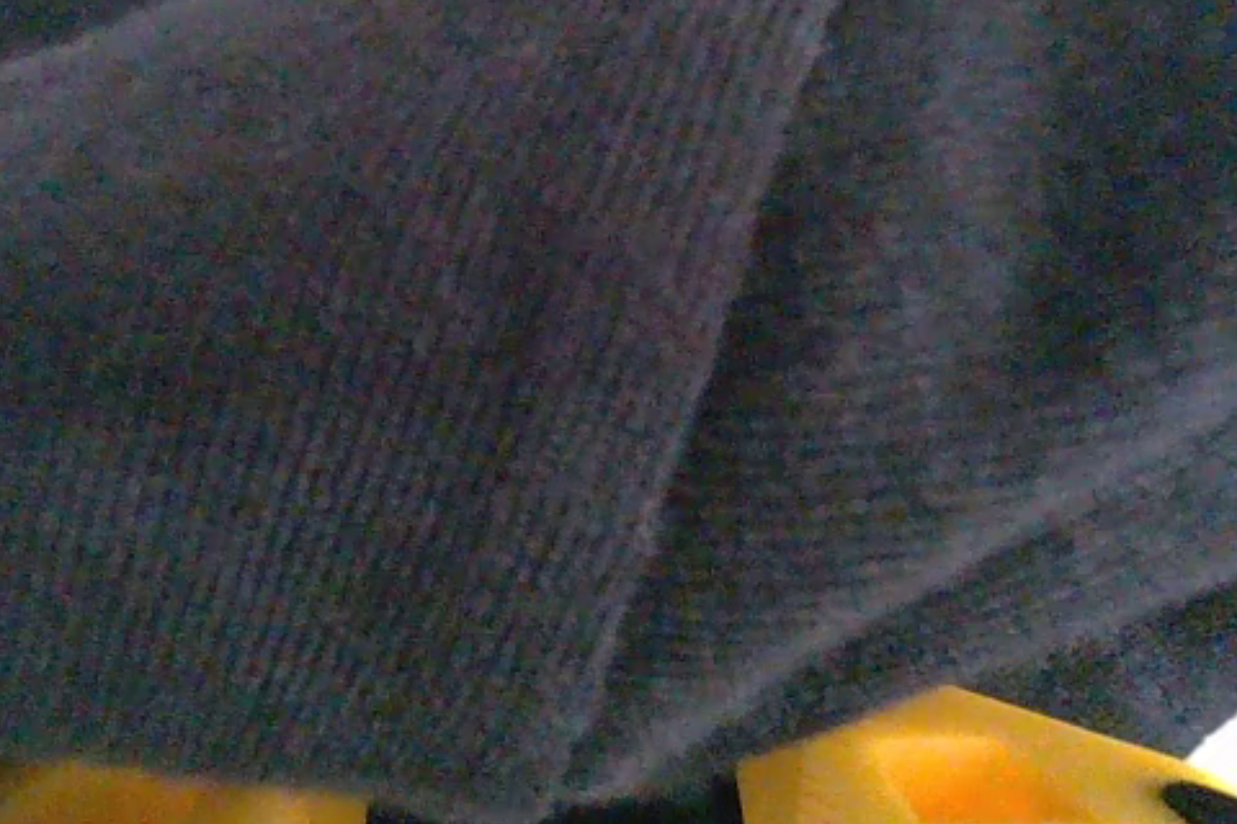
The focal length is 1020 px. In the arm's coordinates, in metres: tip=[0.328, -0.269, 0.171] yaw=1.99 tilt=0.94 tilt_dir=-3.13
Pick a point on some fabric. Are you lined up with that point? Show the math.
Fabric: pixel (349, 312)
Going straight down, the gripper lands at: (554, 689)
Error right in the image ≈ -0.032 m
Error up in the image ≈ 0.019 m
Image right, in the arm's axes = (cos(yaw), sin(yaw)) = (cos(1.99), sin(1.99)) = (-0.407, 0.913)
Image up, in the arm's axes = (-sin(yaw), cos(yaw)) = (-0.913, -0.407)
Move = error right * image right + error up * image up = -0.032 * (-0.407, 0.913) + 0.019 * (-0.913, -0.407) = (-0.004, -0.037) m
Goal = tip + move = (0.328, -0.269) + (-0.004, -0.037) = (0.324, -0.306) m
Distance to move = sqrt((-0.004)^2 + (-0.037)^2) = 0.037 m
Lined up (within 0.02 m)? 0.037 >= 0.02, so no
